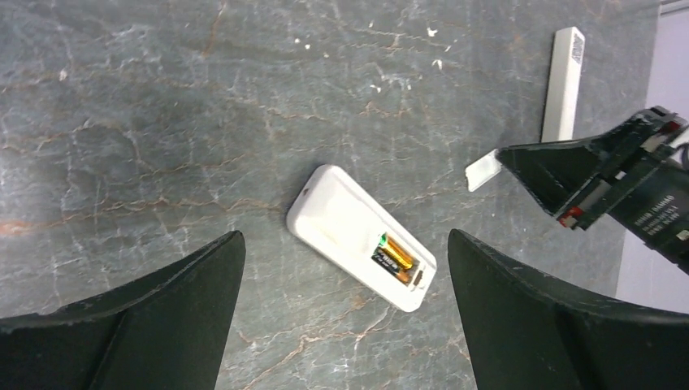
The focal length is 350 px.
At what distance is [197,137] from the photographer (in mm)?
177

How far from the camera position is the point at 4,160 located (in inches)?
5.32

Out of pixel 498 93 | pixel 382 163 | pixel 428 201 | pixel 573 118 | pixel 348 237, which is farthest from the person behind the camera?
pixel 573 118

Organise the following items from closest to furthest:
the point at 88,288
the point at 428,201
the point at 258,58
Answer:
1. the point at 88,288
2. the point at 258,58
3. the point at 428,201

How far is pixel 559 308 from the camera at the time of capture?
0.072 metres

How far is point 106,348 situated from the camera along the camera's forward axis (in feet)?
0.209

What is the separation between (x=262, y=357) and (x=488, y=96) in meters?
0.292

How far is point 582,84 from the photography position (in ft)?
1.522

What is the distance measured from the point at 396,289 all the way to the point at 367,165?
0.090 m

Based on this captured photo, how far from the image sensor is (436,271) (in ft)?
0.998

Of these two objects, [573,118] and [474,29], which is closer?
[474,29]

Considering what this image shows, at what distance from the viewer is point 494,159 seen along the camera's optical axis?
341 mm

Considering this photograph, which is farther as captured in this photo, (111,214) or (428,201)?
(428,201)

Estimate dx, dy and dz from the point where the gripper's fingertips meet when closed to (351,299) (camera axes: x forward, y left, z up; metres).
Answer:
(0.099, -0.003, -0.054)

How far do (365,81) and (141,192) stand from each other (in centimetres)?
15.3

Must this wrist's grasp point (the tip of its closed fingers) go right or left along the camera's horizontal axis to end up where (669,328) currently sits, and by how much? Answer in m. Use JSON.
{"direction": "right", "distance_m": 0.045}

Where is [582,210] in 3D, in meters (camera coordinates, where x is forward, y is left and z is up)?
(0.272, -0.182, -0.011)

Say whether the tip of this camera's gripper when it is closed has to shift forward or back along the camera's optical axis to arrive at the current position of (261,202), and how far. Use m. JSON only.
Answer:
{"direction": "forward", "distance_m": 0.052}

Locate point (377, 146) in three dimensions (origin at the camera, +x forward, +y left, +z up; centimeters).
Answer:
(25.1, -1.9, 3.5)

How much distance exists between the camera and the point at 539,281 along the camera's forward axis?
91mm

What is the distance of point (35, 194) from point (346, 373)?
0.689ft

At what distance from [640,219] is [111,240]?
33.2cm

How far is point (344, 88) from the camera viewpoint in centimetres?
23.0

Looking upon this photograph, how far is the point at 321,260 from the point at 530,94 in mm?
303

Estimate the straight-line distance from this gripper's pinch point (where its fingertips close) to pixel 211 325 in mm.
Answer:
61

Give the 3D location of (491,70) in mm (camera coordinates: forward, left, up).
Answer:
(330, -133, 119)

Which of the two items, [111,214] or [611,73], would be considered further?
[611,73]
